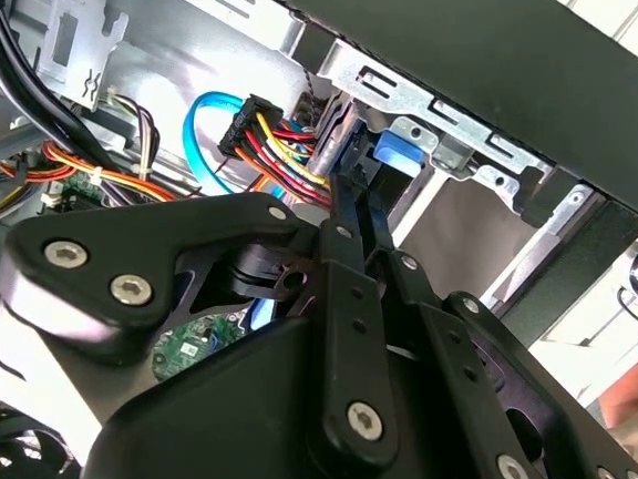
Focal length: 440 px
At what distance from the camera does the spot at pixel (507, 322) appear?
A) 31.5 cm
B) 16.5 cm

B

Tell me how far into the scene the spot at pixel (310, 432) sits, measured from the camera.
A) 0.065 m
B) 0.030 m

A

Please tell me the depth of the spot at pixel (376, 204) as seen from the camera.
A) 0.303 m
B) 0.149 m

B

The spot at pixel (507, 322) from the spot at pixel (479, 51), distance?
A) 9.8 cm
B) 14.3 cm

A

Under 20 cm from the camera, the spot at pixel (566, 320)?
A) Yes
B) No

B

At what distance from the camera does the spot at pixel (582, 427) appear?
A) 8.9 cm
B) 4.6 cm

A

